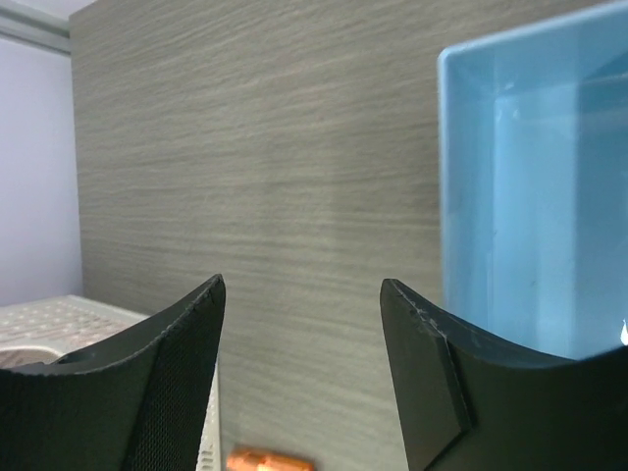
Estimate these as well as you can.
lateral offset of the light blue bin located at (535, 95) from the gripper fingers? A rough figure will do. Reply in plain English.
For the light blue bin: 11 cm to the right.
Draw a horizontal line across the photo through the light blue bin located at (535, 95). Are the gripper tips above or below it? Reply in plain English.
In the photo, the gripper tips are below the light blue bin located at (535, 95).
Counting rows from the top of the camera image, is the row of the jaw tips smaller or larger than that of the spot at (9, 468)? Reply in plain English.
The row number is smaller for the jaw tips.
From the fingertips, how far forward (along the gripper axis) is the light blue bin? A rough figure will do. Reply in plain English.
8 cm more.
